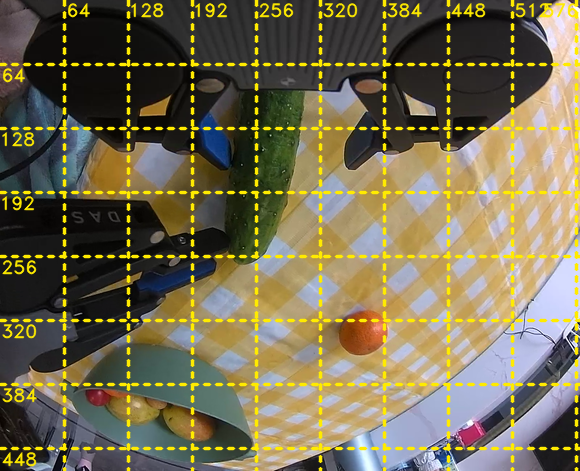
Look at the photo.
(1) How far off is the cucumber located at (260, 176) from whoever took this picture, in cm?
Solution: 13.9 centimeters
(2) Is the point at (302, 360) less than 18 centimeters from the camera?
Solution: no
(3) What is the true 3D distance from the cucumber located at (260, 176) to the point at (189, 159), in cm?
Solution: 6.9 centimeters
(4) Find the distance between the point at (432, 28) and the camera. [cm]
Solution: 3.7 centimeters
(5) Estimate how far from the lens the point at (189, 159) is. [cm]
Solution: 17.5 centimeters
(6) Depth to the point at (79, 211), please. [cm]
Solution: 7.7 centimeters
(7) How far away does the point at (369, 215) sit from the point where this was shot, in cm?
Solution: 21.1 centimeters
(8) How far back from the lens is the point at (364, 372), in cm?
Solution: 30.5 centimeters
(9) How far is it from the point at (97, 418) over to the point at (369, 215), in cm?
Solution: 37.7 centimeters
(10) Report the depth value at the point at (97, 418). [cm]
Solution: 19.8 centimeters
